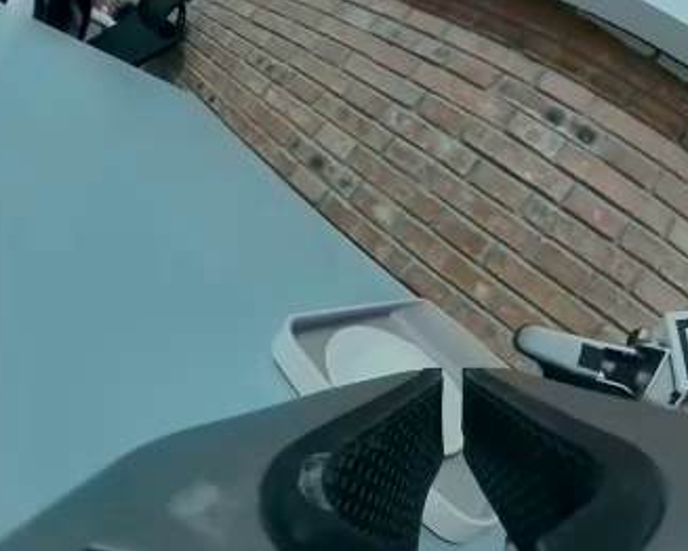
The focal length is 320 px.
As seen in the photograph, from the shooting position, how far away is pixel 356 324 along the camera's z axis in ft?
1.231

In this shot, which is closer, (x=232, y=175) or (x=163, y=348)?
(x=163, y=348)

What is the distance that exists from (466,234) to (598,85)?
404mm

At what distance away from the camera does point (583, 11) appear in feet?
1.258

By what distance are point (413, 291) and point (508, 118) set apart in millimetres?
393

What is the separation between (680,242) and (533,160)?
320mm

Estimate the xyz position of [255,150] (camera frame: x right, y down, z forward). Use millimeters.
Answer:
(-248, -323, 830)

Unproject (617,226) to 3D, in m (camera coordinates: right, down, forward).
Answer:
(0.469, -0.071, 0.413)

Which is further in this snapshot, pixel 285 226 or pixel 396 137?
pixel 396 137

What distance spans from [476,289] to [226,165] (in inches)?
21.29

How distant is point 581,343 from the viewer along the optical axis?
0.710 ft

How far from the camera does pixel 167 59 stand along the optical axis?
1.126 m

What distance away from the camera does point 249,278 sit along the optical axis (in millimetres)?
364

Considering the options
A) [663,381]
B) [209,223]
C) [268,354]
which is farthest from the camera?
[209,223]

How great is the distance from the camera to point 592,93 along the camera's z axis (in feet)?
1.337

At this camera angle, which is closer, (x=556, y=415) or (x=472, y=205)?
(x=556, y=415)

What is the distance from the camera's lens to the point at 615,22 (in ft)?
1.064

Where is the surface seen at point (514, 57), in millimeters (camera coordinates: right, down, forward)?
(323, -441, 480)

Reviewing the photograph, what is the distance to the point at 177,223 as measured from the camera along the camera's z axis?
362mm

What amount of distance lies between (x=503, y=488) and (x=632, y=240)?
1.834 feet

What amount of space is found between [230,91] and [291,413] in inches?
41.69

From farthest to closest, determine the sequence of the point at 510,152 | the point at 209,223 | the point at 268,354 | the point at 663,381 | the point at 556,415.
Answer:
the point at 510,152, the point at 209,223, the point at 268,354, the point at 663,381, the point at 556,415

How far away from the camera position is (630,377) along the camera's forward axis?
189 millimetres
